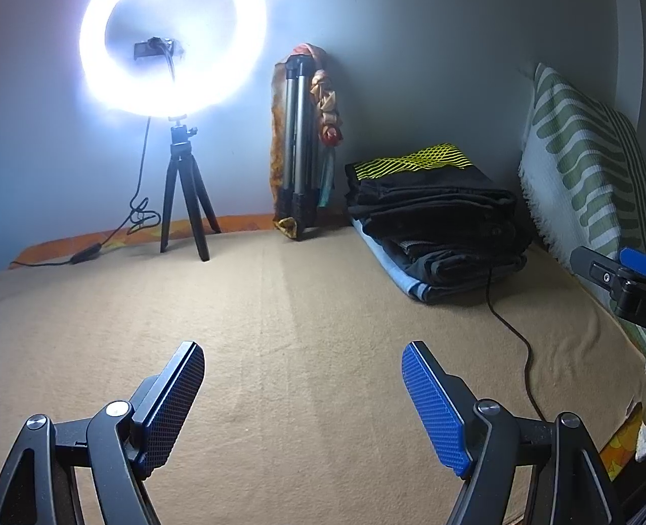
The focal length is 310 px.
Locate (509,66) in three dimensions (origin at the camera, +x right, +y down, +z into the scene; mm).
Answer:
(391, -397, 453)

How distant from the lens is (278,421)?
0.822ft

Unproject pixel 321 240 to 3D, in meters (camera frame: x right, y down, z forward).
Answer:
(-0.002, -0.036, 0.511)

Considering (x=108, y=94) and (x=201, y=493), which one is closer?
(x=201, y=493)

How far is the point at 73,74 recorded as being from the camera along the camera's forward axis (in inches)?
14.16

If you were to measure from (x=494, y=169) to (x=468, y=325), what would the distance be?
41.9 cm

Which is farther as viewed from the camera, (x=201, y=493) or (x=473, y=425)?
(x=201, y=493)

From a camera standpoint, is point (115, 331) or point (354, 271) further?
point (354, 271)

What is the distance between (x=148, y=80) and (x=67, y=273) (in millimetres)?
360

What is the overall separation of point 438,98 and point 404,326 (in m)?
0.43

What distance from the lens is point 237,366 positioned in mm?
295

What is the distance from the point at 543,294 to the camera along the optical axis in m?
0.42

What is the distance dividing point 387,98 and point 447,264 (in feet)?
1.09

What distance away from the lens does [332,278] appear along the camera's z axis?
1.387ft

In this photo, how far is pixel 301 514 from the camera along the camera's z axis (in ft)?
0.59

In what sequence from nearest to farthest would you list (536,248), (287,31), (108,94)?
(108,94) < (287,31) < (536,248)

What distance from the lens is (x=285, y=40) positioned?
429mm

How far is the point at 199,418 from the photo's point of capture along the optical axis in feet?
0.79

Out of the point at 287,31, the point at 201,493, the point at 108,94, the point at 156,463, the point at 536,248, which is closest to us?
the point at 156,463

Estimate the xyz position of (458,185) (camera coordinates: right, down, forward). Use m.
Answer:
(0.204, -0.114, 0.422)

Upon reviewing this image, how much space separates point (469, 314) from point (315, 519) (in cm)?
30.5

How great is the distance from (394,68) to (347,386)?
0.52 meters

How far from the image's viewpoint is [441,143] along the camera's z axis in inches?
21.81
